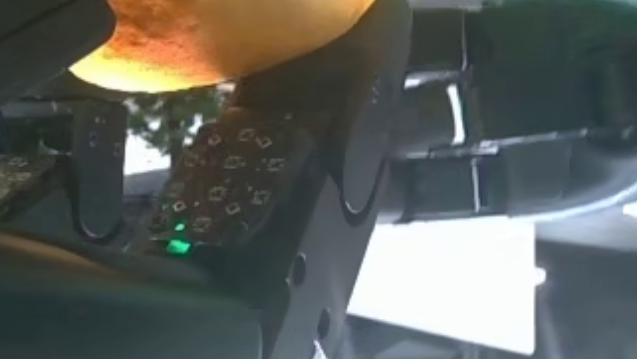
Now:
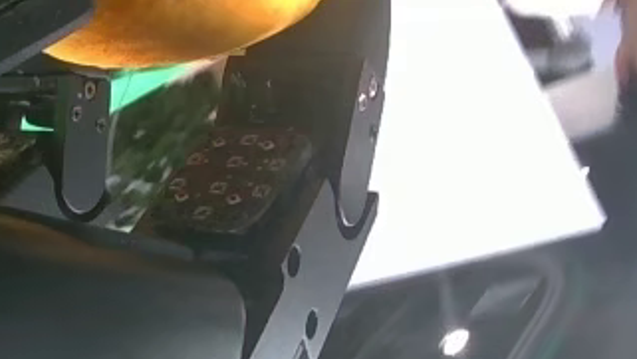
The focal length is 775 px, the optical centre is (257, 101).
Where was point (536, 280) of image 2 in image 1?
[451, 354]
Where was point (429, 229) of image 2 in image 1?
[370, 278]
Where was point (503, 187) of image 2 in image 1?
[455, 273]
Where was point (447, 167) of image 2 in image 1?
[412, 231]
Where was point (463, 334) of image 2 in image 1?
out of view
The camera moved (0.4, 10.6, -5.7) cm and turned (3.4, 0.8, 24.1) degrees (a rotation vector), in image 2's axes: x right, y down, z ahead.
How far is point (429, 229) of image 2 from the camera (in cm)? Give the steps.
Match in image 1: (370, 278)
Lens distortion: small
With the camera's turn undone = (370, 278) rotated by (-3.4, -0.8, -24.1) degrees = (433, 265)
Parallax in y = 265 - 229 = 36 px
Pixels from centre = 265 - 101 = 164 px
Depth = (focal length × move down - pixels from centre × move ahead) / parallax = (775 × 10.6 - 164 × (-5.7)) / 36 = (8215 - (-934.8)) / 36 = 9149.8 / 36 = 254.2 cm
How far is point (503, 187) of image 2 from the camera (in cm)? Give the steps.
Match in image 1: (455, 273)
Lens distortion: small
With the camera's turn undone = (455, 273) rotated by (-3.4, -0.8, -24.1) degrees = (509, 225)
Parallax in y = 225 - 187 = 38 px
Pixels from centre = 225 - 101 = 124 px
Depth = (focal length × move down - pixels from centre × move ahead) / parallax = (775 × 10.6 - 124 × (-5.7)) / 38 = (8215 - (-706.8)) / 38 = 8921.8 / 38 = 234.8 cm
